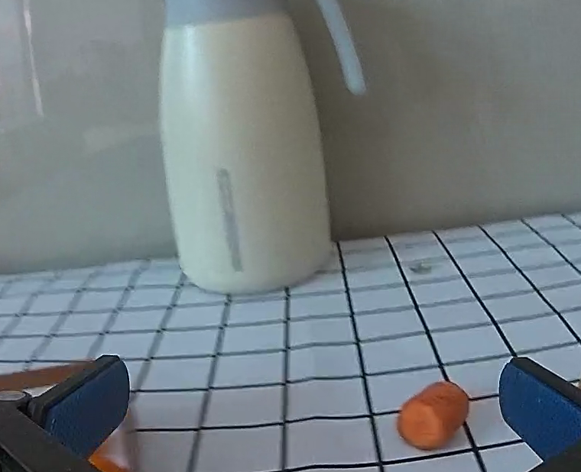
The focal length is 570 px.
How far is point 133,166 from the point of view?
545 millimetres

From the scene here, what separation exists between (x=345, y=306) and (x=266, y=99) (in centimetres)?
16.4

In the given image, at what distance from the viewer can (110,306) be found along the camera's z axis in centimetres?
46.0

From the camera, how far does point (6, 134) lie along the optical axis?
0.536m

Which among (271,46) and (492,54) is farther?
(492,54)

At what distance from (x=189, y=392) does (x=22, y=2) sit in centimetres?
42.1

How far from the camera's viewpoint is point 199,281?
18.31 inches

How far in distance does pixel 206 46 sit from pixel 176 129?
68 millimetres

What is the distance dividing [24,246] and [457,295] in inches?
17.37

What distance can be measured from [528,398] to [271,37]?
1.153 feet

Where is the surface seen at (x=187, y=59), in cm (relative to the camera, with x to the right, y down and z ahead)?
(-7.8, -13.2, 41.1)

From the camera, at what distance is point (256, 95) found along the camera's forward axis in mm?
413

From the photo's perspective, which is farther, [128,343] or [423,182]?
[423,182]

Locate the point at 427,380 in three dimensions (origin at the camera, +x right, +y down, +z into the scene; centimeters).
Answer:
(7.9, 8.4, 31.8)

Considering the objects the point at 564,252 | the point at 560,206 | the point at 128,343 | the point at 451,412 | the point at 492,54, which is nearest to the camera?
the point at 451,412

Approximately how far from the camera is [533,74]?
1.679ft

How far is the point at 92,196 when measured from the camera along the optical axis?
0.554 m

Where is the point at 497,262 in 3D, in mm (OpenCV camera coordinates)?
(171, 22, 453)

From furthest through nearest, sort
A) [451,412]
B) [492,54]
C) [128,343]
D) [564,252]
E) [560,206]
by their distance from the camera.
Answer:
[560,206] > [492,54] > [564,252] > [128,343] > [451,412]

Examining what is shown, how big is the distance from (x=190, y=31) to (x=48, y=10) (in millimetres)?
202

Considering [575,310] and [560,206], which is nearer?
[575,310]

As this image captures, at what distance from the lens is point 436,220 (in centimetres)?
55.7

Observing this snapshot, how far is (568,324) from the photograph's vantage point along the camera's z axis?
1.140 feet
